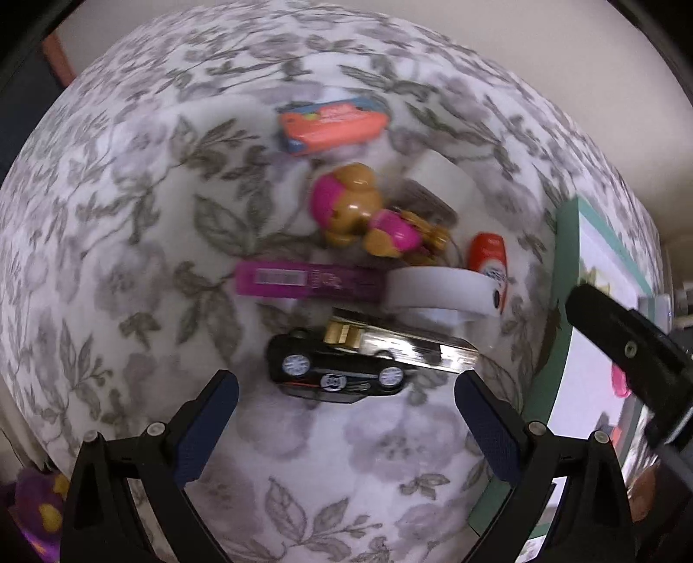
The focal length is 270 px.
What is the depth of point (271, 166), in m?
0.157
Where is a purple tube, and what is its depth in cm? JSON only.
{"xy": [292, 280], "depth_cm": 13.7}
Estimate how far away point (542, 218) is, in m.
0.180
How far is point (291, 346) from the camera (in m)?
0.114
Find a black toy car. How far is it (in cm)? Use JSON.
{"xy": [306, 366], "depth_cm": 11.1}
